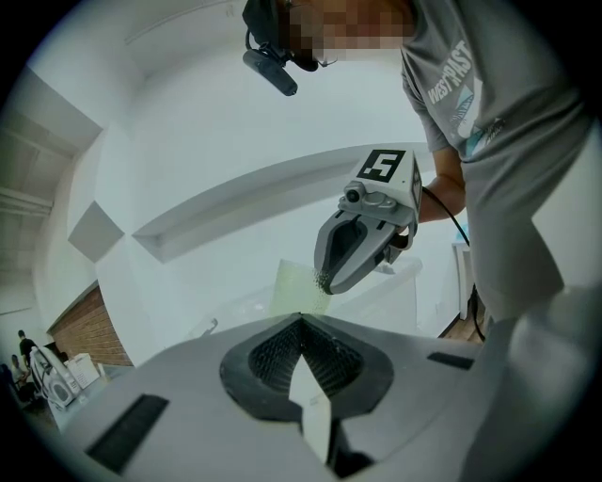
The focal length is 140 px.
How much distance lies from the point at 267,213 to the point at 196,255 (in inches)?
15.53

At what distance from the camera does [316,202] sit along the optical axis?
65.5cm

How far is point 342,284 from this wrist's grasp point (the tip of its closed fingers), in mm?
60

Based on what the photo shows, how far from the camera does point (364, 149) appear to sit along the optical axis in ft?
1.89

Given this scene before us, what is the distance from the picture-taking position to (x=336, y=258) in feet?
0.62

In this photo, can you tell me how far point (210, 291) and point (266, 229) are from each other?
398mm

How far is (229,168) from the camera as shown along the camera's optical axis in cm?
44.4

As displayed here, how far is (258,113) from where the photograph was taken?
457 mm

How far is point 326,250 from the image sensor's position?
0.18 m

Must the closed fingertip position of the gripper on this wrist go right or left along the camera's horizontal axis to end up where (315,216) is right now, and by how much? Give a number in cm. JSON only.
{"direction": "right", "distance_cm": 5.2}

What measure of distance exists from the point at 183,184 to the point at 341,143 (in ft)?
2.12

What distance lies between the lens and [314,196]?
0.66 meters

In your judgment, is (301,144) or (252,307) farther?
(252,307)

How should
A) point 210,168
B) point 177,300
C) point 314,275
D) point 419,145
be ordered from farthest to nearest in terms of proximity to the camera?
point 419,145
point 177,300
point 210,168
point 314,275

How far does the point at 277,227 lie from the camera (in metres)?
0.63

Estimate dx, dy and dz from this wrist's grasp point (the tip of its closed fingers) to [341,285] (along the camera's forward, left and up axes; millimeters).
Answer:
(47, -37, 3)

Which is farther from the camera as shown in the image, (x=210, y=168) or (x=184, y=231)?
(x=184, y=231)

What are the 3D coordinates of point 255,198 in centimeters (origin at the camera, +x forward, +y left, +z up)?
(61.7, 21.7, 20.2)

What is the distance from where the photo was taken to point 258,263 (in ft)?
2.01

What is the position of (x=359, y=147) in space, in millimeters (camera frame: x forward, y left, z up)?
(546, -257, 429)

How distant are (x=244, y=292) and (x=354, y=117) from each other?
0.97 meters

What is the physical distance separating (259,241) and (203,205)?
0.989 ft

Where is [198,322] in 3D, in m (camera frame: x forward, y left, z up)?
(0.557, 0.515, -0.399)

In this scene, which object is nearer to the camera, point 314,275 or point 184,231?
point 314,275

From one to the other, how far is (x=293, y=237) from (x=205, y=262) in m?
0.43

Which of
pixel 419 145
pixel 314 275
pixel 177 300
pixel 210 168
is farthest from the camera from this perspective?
pixel 419 145

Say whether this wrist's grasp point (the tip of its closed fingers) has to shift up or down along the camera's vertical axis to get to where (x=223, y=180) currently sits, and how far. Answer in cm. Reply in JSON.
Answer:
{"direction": "up", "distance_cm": 27.5}
